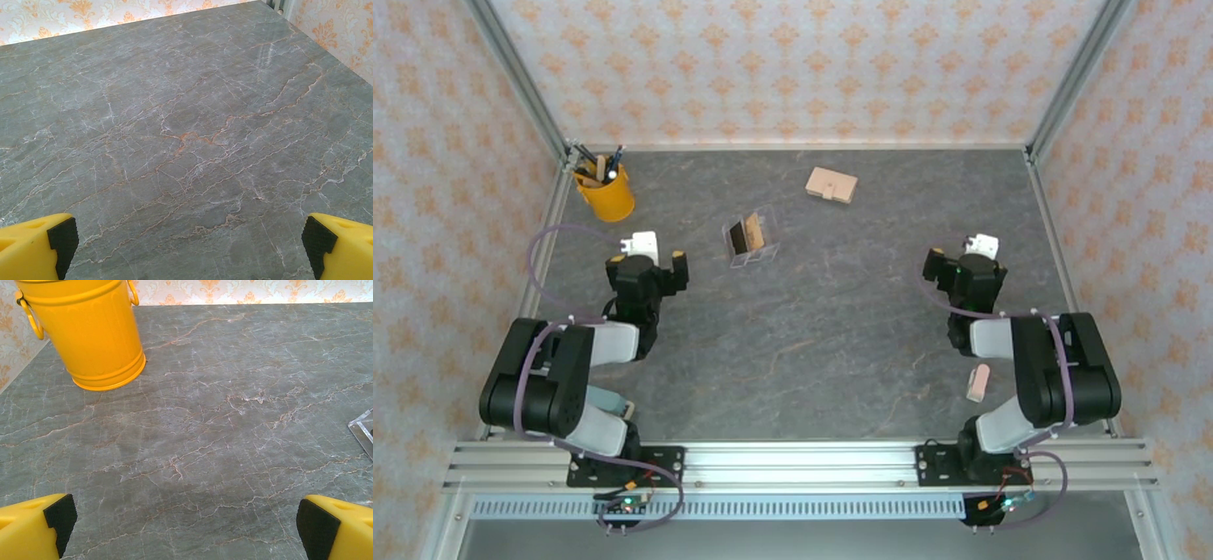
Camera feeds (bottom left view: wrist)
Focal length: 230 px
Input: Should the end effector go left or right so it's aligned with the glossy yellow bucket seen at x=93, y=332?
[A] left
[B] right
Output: [A] left
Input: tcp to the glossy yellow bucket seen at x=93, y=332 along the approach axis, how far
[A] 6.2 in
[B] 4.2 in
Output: [A] 6.2 in
